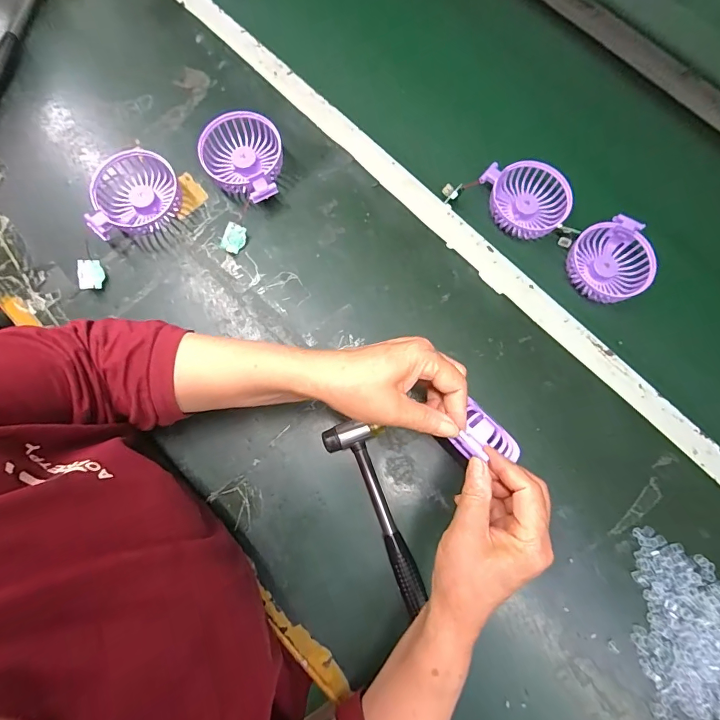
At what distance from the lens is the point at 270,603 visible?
0.391 meters

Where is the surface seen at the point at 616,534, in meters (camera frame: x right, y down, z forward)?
(0.250, 0.170, 0.403)

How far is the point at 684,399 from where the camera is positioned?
0.457 metres

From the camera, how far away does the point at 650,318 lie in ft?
1.627

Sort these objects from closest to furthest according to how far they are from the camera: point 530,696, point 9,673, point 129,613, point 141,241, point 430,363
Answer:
point 9,673 → point 129,613 → point 430,363 → point 530,696 → point 141,241

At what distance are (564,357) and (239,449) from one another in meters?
0.356

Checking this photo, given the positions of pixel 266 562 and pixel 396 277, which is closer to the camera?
pixel 266 562

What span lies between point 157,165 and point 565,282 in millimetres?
486

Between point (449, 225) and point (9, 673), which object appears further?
point (449, 225)

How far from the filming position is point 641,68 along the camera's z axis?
22.28 inches

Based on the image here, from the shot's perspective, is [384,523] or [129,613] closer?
[129,613]

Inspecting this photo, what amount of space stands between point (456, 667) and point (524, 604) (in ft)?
0.468

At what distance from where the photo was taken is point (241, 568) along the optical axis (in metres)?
0.329

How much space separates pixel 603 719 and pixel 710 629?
0.127m

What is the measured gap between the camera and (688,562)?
0.393 m

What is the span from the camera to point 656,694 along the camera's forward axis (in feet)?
1.228

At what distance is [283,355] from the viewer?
31.5 centimetres

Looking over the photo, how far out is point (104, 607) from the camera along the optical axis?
0.686 feet

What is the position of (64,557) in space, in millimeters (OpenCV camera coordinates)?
(-150, 100, 210)

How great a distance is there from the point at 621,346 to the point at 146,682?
0.517 m

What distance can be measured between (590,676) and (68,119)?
0.816 metres

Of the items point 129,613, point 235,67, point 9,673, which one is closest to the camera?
point 9,673

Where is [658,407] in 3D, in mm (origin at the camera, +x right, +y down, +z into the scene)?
(315, 50, 436)
